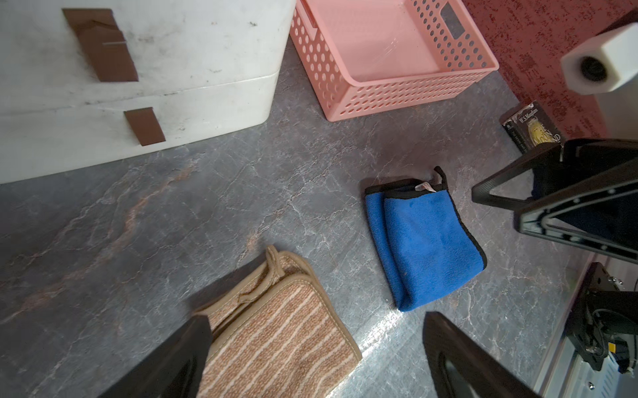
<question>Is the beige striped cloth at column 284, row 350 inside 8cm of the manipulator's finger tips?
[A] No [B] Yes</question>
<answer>[A] No</answer>
